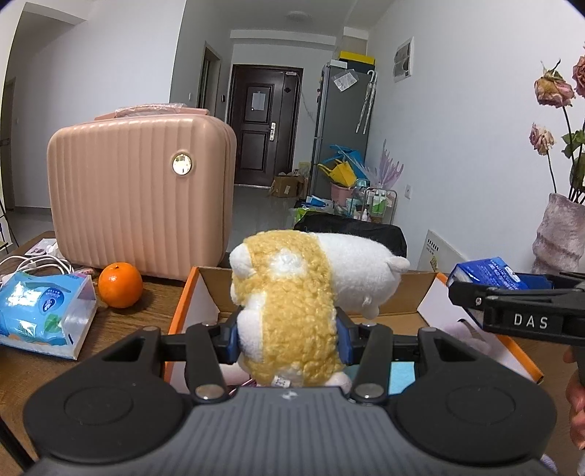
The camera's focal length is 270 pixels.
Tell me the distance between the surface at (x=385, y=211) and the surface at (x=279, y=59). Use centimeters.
348
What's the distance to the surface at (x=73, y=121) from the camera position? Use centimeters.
207
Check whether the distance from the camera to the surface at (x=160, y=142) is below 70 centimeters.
Yes.
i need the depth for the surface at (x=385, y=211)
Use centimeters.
189
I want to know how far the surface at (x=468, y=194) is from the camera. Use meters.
1.04
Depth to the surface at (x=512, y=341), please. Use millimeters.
205
